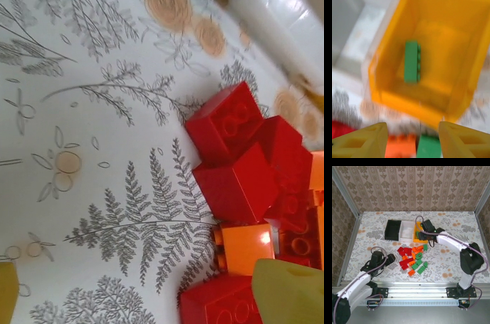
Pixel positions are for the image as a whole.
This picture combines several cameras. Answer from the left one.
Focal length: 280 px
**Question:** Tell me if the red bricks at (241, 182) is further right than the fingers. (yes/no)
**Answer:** Yes

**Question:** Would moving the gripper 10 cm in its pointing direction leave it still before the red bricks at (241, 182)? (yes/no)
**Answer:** No

